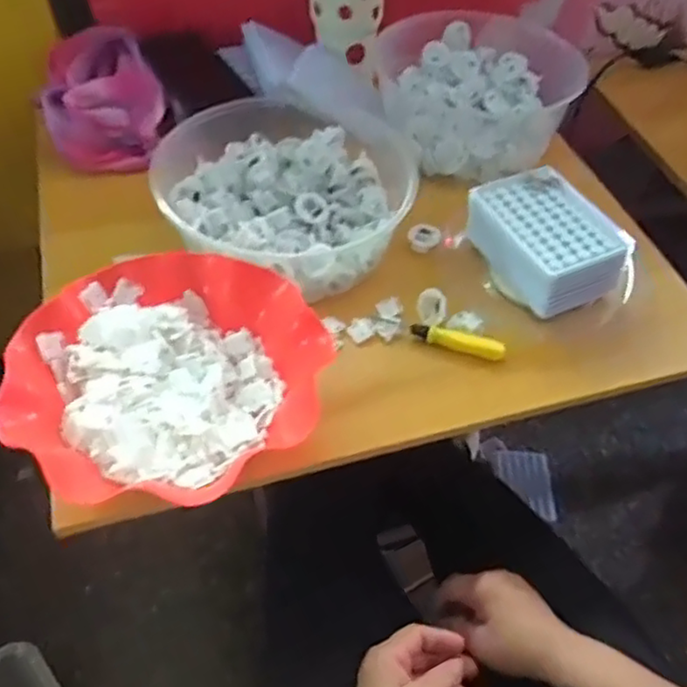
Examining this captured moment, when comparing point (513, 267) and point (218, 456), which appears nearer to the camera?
point (218, 456)

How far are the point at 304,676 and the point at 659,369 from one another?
0.407 metres

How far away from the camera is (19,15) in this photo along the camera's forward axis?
3.303ft

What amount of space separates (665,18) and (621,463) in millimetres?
747

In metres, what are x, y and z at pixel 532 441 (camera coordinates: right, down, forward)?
(0.360, 0.189, 1.215)

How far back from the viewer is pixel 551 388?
1.854ft

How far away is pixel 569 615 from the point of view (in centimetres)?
61.9

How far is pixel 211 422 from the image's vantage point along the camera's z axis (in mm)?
499

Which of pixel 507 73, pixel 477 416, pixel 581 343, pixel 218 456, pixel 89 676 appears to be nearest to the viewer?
pixel 218 456

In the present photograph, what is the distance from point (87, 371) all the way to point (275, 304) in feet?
0.504

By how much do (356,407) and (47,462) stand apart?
0.229m

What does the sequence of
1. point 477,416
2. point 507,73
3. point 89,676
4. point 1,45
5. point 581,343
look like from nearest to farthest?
1. point 477,416
2. point 581,343
3. point 507,73
4. point 89,676
5. point 1,45

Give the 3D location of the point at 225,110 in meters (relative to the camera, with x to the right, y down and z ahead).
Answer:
(-0.120, -0.239, 0.704)

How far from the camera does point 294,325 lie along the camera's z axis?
543mm

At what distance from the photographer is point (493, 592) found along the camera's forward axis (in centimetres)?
50.7

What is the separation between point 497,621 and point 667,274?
15.14 inches

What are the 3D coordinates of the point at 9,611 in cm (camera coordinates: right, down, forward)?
(-48.8, 39.6, 96.7)

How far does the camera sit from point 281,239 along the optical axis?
0.616m

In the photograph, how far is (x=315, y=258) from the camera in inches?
23.49

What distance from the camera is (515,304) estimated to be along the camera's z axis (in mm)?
611

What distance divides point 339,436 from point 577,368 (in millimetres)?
227

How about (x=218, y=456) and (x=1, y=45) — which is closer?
(x=218, y=456)

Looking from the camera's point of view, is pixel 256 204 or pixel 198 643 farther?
pixel 198 643
